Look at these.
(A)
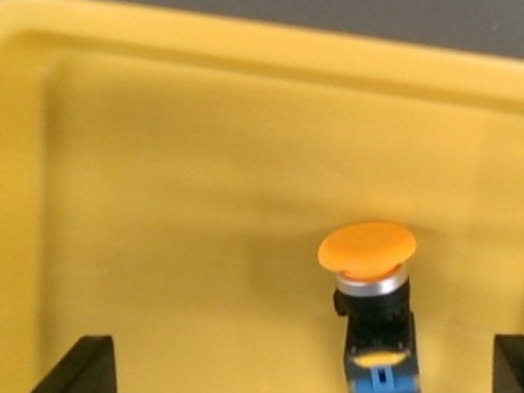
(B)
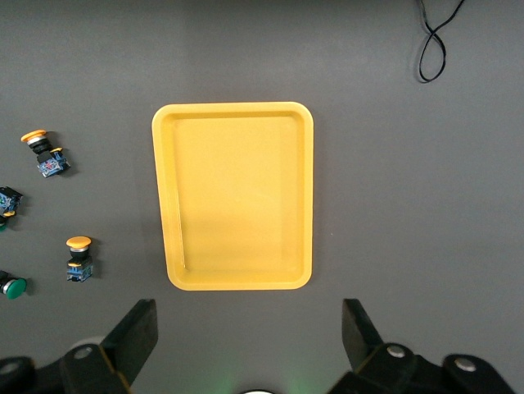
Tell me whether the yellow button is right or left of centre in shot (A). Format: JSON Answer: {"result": "right"}
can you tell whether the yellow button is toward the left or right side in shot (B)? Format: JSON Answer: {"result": "left"}
